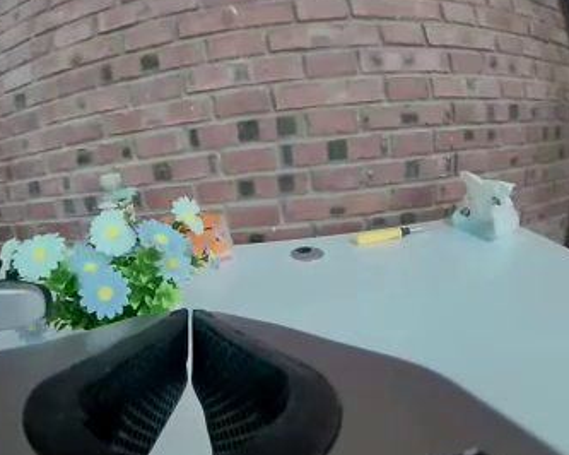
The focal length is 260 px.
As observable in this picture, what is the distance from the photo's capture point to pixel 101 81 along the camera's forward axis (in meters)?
0.385

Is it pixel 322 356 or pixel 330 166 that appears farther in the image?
pixel 330 166

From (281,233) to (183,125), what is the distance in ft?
0.992

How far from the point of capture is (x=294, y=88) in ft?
1.539

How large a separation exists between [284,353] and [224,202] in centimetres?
46.4

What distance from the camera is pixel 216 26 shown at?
40.0 centimetres

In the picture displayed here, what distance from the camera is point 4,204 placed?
0.419m

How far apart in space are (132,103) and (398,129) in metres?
0.557

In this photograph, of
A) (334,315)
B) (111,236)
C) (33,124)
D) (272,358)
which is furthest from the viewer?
(33,124)

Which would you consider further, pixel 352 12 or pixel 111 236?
pixel 352 12

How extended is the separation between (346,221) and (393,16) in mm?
443

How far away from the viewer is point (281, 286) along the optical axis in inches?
15.48

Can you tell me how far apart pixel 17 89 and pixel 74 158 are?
248 mm

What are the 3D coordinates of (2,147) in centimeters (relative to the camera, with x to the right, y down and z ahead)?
(-69.0, -18.6, 36.9)

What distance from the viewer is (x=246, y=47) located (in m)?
0.425

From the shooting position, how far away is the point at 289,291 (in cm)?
38.1

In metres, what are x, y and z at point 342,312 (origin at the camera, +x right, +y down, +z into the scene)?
(0.075, 0.106, 0.339)

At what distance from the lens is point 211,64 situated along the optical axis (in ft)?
1.394

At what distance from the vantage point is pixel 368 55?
47.2 cm

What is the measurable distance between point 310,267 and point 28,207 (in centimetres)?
68.3

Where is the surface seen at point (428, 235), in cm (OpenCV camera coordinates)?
(28.1, 1.9, 51.7)

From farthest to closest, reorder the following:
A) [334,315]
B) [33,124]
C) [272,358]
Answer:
[33,124] → [334,315] → [272,358]

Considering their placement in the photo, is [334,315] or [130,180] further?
[130,180]
